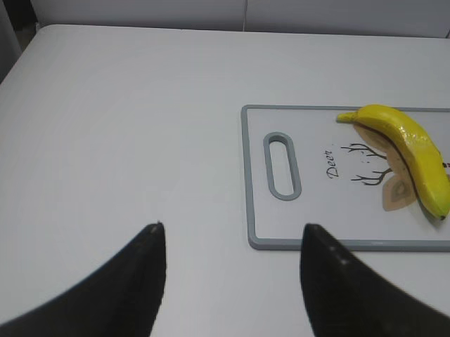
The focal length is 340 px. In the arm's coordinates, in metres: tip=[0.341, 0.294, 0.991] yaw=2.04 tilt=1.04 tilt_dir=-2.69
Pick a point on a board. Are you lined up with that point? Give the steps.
Board: pixel (316, 203)
Spot straight below the gripper: below the picture
Gap right in the picture ≈ 0.112 m
Gap up in the picture ≈ 0.166 m
Picture right, in the arm's axes = (cos(yaw), sin(yaw)) = (cos(2.04), sin(2.04)) = (-0.452, 0.892)
Picture up, in the arm's axes = (-sin(yaw), cos(yaw)) = (-0.892, -0.452)
Move = gap right × picture right + gap up × picture up = 0.112 × (-0.452, 0.892) + 0.166 × (-0.892, -0.452) = (-0.199, 0.025) m
Goal = tip + move = (0.341, 0.294) + (-0.199, 0.025) = (0.142, 0.319) m
Distance to move = √((-0.199)² + 0.025²) = 0.201 m
Lined up (within 0.02 m)? 0.201 ≥ 0.02, so no
